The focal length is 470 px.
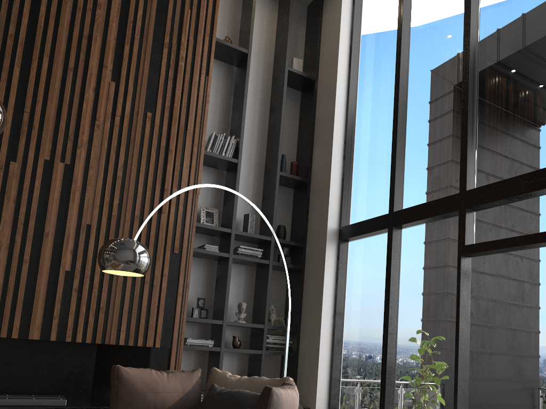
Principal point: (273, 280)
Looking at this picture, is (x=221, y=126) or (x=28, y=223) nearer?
(x=28, y=223)

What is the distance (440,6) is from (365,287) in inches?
114

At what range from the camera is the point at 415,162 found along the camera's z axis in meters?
4.61

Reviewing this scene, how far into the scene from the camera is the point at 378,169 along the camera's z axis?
509 cm

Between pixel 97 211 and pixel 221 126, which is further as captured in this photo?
pixel 221 126

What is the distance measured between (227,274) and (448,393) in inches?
99.7

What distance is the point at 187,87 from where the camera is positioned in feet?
16.1

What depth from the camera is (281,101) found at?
18.7 ft

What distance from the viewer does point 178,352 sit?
466 cm

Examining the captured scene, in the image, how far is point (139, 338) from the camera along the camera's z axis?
176 inches

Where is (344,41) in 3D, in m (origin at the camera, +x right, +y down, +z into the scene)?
(0.86, -2.91, 5.67)

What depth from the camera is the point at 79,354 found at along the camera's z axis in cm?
463

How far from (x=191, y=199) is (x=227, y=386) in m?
2.09

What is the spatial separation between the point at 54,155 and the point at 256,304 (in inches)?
104

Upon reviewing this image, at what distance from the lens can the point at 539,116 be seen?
11.5 feet

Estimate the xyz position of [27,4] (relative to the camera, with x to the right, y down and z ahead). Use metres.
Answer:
(-2.22, -2.50, 4.23)

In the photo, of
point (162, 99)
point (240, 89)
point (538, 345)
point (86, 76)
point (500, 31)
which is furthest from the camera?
point (538, 345)

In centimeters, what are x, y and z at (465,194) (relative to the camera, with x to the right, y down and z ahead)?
(160, -72, 389)

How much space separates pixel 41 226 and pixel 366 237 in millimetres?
3224

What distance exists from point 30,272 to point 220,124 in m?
2.81

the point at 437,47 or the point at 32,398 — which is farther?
the point at 437,47

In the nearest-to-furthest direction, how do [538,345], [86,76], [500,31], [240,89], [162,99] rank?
[500,31]
[86,76]
[162,99]
[240,89]
[538,345]

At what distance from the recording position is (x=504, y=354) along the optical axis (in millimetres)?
7547
